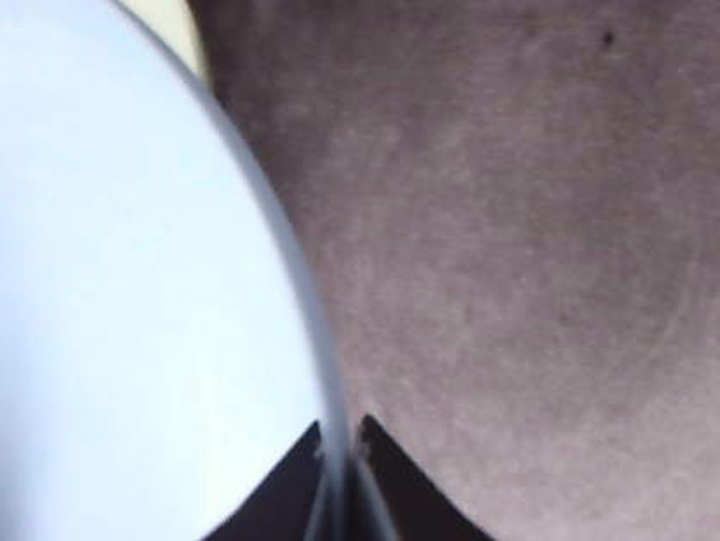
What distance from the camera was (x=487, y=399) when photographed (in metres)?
0.26

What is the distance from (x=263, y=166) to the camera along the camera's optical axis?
0.30 metres

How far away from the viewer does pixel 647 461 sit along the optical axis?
0.764 ft

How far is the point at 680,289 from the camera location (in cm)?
22.9

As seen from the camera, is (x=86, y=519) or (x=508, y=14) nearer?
(x=86, y=519)

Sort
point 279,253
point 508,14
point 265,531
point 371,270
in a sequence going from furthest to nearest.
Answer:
point 371,270 > point 508,14 > point 279,253 > point 265,531

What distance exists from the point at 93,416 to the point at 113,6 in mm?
86

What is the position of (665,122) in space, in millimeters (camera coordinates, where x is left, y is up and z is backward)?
(-88, 43, -231)

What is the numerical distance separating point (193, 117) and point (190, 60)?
163 mm

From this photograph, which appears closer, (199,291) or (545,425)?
(199,291)

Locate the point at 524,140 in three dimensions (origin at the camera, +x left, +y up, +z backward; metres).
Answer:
(-0.052, 0.041, -0.252)

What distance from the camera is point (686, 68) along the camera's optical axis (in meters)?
0.23

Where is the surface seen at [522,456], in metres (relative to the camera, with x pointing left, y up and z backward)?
(-0.052, -0.060, -0.251)

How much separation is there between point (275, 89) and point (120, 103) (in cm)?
15.4

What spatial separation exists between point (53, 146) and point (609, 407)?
172 mm

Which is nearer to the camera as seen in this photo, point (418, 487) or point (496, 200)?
point (418, 487)

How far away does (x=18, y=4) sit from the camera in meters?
0.16

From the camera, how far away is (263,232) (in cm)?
13.5

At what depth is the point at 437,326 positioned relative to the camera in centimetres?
26.6

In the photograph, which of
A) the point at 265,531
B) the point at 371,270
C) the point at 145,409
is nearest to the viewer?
the point at 265,531

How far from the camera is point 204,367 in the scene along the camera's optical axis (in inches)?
6.04

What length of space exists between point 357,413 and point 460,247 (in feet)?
0.23

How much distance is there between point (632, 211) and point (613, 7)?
0.06 metres
